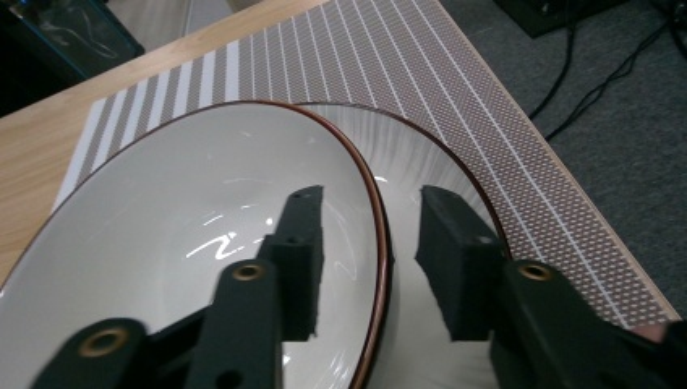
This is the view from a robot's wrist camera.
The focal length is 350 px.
Prompt: Find the distance between the plate near (420,153) and the camera. Round it. Tell me briefly.
Response: Depth: 6 inches.

Prompt: How far into the scene is the placemat near (454,73), counting from the camera? Round it. Tell me briefly.
Response: It's about 8 inches away.

Prompt: Measure the straight-line distance from the placemat near (454,73) to the plate near (420,153). Round it. Tell me briefly.
Response: I get 3 inches.

Prompt: what depth is the point at (554,23) at
Round it. Tell me briefly.
Response: The camera is 43 inches from the point at (554,23).

Prompt: Need depth of the point at (363,99) from the camera. Round it. Tell me briefly.
Response: Around 8 inches.

